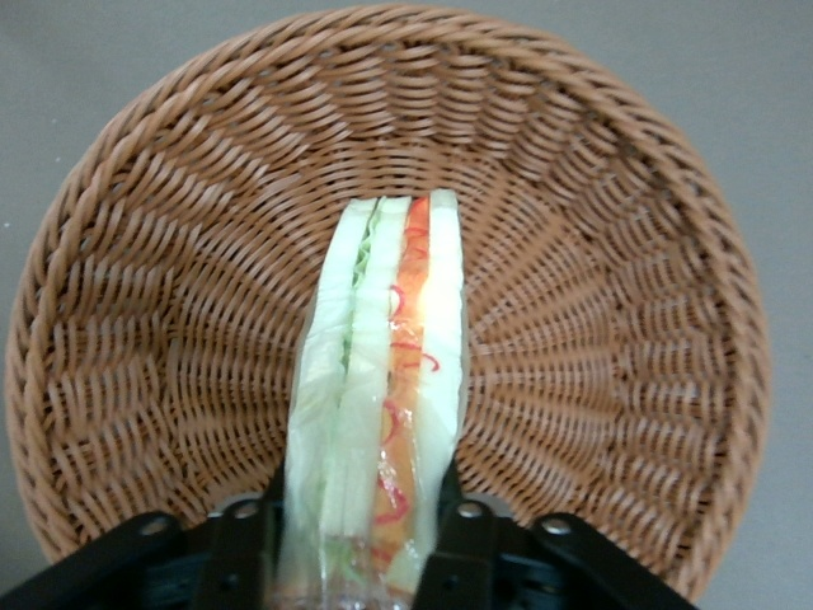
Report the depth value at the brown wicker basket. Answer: around 23.7 cm
